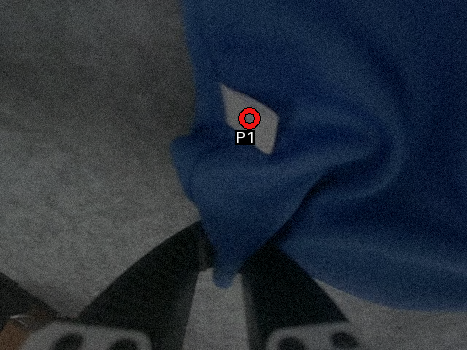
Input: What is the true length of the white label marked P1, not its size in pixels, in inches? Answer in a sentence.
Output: A ruler laid along the white label marked P1 would read about 0.7 inches.
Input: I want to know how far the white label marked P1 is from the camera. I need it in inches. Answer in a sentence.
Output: The depth of the white label marked P1 is 3.4 inches.
